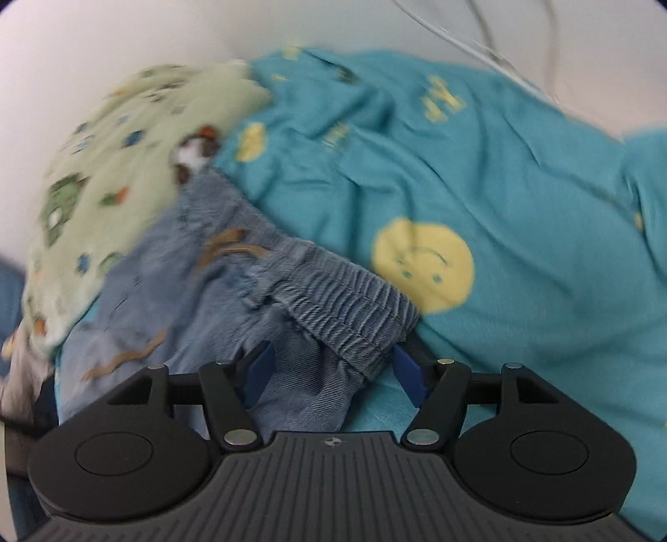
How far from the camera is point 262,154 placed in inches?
12.55

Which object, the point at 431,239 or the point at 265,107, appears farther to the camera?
the point at 265,107

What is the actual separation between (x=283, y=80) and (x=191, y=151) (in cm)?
18.6

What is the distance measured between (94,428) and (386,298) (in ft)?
0.400

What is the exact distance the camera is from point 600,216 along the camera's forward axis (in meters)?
0.122

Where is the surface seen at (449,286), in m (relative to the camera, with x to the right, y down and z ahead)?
(0.062, 0.009, 0.162)

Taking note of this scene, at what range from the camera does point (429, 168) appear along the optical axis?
0.193m

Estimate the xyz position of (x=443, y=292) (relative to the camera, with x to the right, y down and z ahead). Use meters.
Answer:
(0.059, 0.012, 0.163)

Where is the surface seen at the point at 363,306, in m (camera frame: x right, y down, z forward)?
(0.013, 0.016, 0.141)

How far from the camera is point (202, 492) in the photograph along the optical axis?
0.135 feet

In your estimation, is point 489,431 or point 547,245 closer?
point 489,431

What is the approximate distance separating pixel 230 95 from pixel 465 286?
1.392 feet

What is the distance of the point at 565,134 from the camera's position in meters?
0.147

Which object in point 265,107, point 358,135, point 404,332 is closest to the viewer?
point 404,332

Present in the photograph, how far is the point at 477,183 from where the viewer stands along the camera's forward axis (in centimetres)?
17.3

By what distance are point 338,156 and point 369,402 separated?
0.613ft

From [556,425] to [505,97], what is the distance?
9.11 inches

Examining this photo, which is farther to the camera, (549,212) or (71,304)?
(71,304)

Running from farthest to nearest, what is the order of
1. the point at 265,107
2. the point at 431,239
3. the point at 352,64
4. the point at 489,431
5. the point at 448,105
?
the point at 265,107 > the point at 352,64 > the point at 448,105 > the point at 431,239 > the point at 489,431

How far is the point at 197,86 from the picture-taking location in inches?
16.99

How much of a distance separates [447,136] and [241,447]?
21.6 cm

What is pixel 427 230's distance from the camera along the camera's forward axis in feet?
0.595

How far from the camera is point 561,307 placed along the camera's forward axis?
0.404 ft
